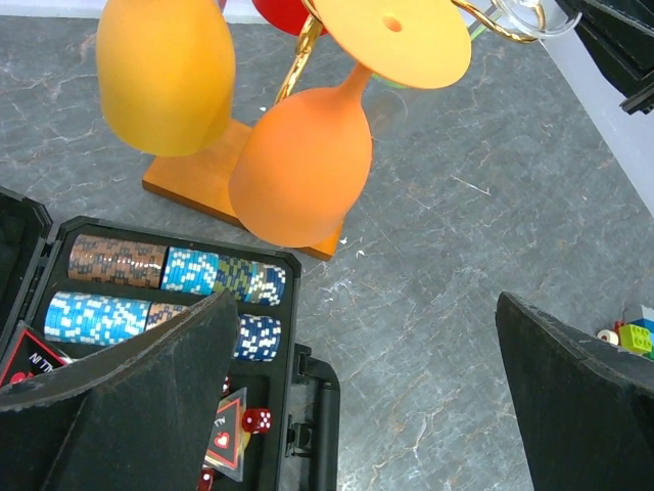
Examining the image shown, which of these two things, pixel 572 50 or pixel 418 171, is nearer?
pixel 418 171

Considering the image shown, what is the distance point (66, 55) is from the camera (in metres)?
0.527

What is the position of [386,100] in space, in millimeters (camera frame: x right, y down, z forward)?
(90, -215, 651)

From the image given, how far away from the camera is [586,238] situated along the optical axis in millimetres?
658

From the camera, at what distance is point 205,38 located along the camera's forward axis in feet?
0.817

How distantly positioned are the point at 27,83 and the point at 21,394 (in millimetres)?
538

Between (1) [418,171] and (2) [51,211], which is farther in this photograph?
(1) [418,171]

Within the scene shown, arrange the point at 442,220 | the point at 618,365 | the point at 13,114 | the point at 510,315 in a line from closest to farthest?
the point at 618,365
the point at 510,315
the point at 13,114
the point at 442,220

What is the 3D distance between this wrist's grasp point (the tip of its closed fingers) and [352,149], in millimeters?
120

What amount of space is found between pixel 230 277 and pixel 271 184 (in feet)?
0.538

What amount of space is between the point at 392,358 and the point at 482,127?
1.376 ft

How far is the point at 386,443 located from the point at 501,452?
0.139 metres

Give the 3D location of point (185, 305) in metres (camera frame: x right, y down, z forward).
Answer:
(-0.120, 0.051, 0.391)

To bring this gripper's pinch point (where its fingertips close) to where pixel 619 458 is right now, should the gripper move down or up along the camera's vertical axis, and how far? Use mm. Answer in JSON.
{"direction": "down", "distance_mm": 18}

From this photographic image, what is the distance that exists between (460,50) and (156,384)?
17.4 centimetres

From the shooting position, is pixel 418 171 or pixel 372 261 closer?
pixel 372 261

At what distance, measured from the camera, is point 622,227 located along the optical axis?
2.291 ft

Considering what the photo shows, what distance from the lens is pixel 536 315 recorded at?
11.2 centimetres

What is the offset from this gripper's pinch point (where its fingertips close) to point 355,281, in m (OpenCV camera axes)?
(0.019, 0.023, 0.362)

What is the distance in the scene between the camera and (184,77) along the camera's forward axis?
254 millimetres

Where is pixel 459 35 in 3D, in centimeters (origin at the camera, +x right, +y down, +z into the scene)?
(5.9, -9.4, 19.2)

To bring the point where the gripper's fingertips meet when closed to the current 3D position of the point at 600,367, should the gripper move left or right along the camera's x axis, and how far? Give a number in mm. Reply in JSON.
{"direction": "right", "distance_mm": 38}

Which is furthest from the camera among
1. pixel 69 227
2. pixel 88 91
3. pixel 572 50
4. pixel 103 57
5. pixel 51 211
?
pixel 572 50

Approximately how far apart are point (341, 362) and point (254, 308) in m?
0.119

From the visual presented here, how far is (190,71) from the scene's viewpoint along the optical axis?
25.3 cm

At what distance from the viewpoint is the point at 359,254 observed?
526 millimetres

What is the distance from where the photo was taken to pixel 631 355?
0.086 metres
